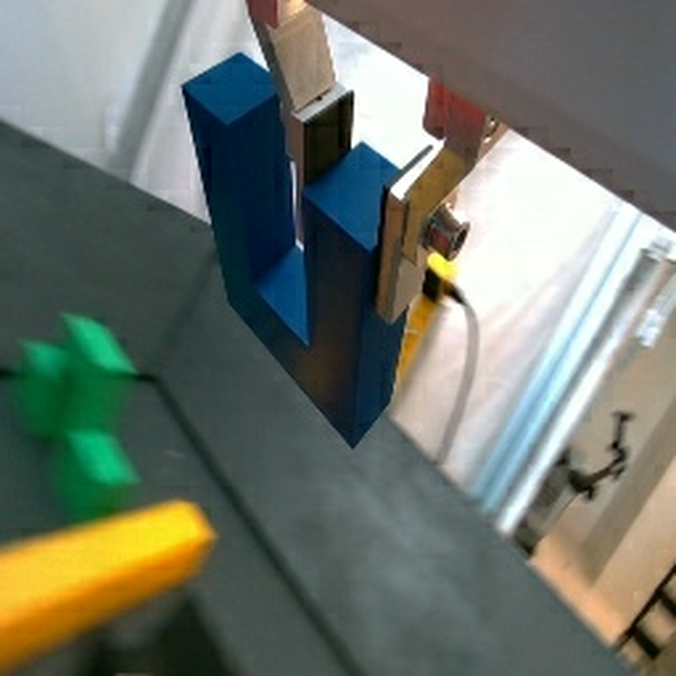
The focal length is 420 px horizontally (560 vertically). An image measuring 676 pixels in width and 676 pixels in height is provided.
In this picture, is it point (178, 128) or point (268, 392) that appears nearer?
point (268, 392)

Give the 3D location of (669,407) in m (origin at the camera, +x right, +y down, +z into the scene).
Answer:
(2.369, 0.351, 2.858)

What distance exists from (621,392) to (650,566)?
940mm

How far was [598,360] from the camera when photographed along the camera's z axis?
511mm

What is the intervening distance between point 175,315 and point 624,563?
3579 millimetres

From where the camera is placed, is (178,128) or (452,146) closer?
(452,146)

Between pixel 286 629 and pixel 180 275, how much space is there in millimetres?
418

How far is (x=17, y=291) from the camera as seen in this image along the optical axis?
43.9cm

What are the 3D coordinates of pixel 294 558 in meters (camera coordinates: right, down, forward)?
(-0.040, 0.186, 0.469)

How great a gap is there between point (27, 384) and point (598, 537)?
3.698 metres

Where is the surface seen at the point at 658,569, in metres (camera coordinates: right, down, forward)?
(2.315, 1.205, 2.888)

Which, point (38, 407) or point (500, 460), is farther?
point (500, 460)

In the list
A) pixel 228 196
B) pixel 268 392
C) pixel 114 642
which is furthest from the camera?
pixel 268 392

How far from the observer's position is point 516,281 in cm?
58.1

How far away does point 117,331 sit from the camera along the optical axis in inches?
21.25

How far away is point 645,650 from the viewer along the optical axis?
91.94 inches

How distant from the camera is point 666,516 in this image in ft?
9.427

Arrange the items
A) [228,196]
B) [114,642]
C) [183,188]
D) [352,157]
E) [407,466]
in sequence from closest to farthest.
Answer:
[352,157] → [228,196] → [114,642] → [407,466] → [183,188]

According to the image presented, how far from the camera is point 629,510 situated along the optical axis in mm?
2983

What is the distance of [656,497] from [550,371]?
127.32 inches

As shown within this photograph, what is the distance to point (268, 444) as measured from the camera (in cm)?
53.6

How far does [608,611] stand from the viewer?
3038mm
